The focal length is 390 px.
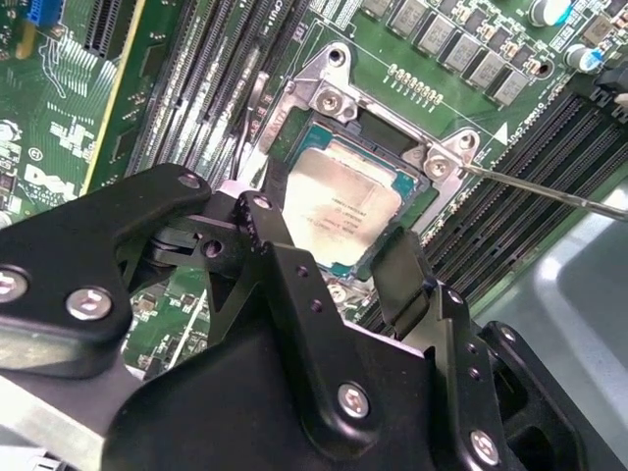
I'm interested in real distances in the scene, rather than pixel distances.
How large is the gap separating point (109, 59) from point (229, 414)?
11.9 cm

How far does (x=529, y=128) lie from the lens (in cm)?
14.0

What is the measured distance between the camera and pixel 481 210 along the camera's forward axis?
0.15m

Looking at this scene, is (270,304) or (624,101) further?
(624,101)

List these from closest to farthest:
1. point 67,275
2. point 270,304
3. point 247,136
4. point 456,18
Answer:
point 67,275 < point 270,304 < point 456,18 < point 247,136

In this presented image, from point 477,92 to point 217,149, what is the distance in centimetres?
9.5

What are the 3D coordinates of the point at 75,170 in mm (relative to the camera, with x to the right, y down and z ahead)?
(-94, -25, 153)

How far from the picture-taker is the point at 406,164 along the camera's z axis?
144 millimetres

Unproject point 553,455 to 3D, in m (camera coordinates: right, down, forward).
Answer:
(0.056, 0.052, 0.089)

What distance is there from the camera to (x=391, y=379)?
0.08 meters

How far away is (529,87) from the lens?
5.23 inches

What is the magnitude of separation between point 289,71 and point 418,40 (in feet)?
0.14

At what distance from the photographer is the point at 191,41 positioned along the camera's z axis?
0.414 ft

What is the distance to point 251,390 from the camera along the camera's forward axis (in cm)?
6.7

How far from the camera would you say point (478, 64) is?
4.91 inches

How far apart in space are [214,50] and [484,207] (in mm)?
116

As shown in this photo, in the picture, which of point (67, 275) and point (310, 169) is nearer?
point (67, 275)

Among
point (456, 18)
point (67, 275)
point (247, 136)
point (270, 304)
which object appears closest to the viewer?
point (67, 275)

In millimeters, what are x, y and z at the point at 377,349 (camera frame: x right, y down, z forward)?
(15, 27, 88)

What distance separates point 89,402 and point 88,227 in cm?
3.4

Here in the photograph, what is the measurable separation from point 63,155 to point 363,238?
0.401ft

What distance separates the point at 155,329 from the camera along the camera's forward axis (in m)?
0.20
